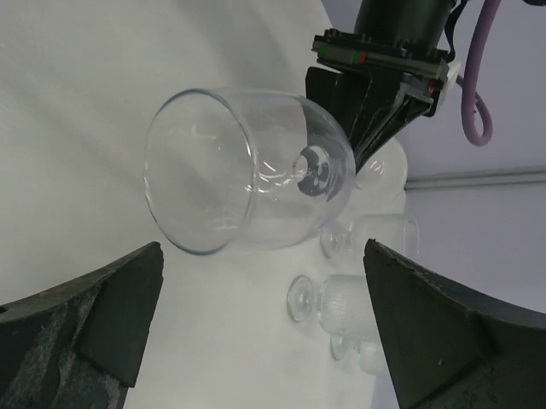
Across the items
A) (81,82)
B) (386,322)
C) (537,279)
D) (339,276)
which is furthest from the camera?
(537,279)

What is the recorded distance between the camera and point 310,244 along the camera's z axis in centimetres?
43.3

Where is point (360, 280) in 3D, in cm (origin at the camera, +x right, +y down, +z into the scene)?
(9.2, 7.7, 35.1)

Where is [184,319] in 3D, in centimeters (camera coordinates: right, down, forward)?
(-7.2, 9.2, 27.1)

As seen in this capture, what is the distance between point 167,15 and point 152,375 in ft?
0.918

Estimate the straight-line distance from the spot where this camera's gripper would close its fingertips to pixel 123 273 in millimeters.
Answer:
60

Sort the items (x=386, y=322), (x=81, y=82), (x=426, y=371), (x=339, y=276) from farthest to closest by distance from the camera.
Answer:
(x=339, y=276) > (x=81, y=82) > (x=386, y=322) > (x=426, y=371)

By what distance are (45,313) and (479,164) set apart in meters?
0.834

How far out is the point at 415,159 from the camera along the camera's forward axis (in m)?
0.781

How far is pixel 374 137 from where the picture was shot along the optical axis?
22.0cm

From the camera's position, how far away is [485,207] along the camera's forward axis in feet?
2.361

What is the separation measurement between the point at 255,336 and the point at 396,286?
25.7 centimetres

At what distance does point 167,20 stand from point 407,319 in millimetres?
277

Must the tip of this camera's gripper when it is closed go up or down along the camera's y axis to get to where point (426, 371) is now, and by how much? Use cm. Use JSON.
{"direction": "down", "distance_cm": 2.6}

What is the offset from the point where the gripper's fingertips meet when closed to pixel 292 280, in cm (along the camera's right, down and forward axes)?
(2.7, 6.7, 24.9)

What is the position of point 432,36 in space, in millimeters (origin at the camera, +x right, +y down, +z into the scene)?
(100, -107, 207)

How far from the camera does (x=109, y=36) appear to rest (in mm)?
227

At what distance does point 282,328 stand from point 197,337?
0.419 ft

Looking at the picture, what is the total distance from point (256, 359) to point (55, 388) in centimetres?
29.3

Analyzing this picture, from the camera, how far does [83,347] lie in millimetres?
85

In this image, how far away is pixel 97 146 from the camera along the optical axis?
21.9 centimetres

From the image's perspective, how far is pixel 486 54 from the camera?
0.531m

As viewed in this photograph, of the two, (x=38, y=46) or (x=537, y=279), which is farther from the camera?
(x=537, y=279)

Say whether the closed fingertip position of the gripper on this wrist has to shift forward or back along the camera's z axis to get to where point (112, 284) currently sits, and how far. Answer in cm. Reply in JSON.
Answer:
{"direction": "back", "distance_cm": 4.8}

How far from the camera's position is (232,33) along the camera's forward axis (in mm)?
326

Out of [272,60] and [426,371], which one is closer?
[426,371]

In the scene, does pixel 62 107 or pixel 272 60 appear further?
pixel 272 60
